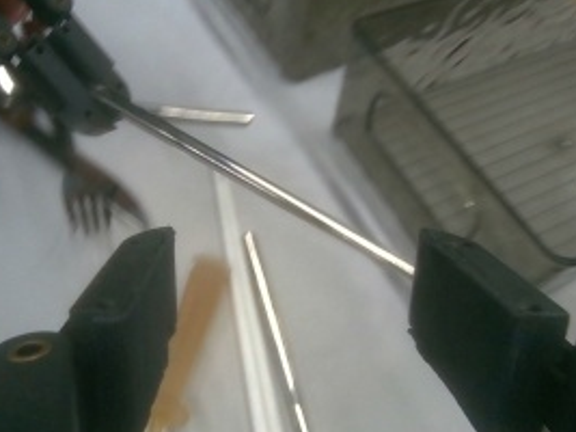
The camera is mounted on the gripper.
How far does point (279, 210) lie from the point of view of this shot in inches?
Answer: 10.6 inches from the camera.
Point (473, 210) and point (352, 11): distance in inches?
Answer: That's roughly 6.2 inches.
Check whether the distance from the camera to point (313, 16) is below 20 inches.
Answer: yes
